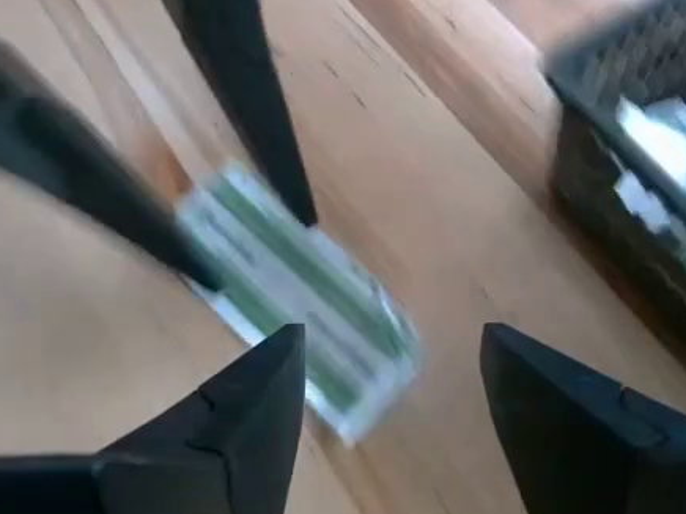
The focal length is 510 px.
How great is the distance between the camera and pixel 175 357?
149 millimetres

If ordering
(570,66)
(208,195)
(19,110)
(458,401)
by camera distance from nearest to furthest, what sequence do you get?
(19,110) → (570,66) → (458,401) → (208,195)

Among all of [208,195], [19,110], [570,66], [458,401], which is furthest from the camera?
[208,195]

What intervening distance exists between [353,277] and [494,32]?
110mm

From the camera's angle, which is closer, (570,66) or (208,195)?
(570,66)

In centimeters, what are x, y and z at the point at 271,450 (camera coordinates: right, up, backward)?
(-1.1, -2.9, -7.7)

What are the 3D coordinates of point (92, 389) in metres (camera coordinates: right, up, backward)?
(-0.072, -0.038, -0.147)

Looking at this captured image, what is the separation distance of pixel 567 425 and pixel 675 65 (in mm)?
131

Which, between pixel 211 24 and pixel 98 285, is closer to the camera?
pixel 211 24

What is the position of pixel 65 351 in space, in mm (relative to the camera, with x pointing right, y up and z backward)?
(-82, -28, -151)

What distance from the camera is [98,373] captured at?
0.148m

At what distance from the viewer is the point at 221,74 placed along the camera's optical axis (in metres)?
0.103

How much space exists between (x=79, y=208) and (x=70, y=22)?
0.132 m

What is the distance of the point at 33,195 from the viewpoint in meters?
0.169

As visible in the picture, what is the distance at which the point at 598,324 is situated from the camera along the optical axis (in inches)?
5.87

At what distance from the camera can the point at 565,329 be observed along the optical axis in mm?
149

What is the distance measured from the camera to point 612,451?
0.061 m

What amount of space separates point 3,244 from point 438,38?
16.5 centimetres

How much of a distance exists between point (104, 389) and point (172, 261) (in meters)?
0.055

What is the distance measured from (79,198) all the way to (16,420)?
0.083 metres

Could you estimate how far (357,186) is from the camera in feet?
0.549

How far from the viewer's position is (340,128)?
6.90 inches
